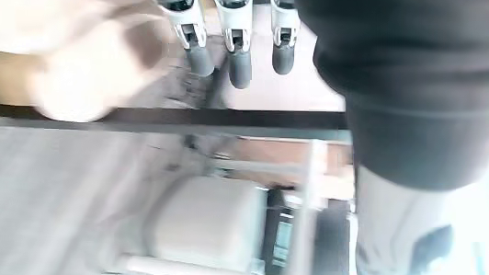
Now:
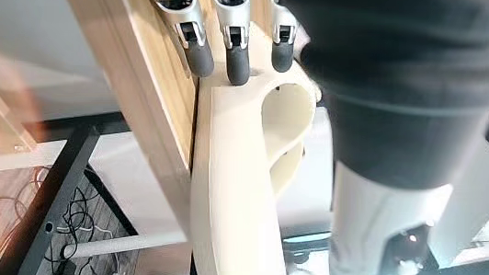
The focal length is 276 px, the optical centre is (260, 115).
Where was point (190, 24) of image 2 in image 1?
on the gripper
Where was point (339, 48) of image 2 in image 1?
on the gripper
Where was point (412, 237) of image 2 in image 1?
on the gripper
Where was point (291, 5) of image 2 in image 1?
on the gripper
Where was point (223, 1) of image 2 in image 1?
on the gripper
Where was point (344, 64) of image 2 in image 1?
on the gripper
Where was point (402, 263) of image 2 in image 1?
on the gripper
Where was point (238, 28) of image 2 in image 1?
on the gripper
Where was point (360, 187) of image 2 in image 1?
on the gripper
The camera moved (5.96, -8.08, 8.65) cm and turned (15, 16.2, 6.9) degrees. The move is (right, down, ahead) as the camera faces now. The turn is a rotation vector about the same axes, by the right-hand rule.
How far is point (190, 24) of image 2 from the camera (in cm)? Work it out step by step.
Match in image 1: it moves with the camera, so can't triangulate
Depth ≈ 10.4 cm
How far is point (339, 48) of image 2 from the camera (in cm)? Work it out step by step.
Match in image 1: it moves with the camera, so can't triangulate
Depth ≈ 5.3 cm
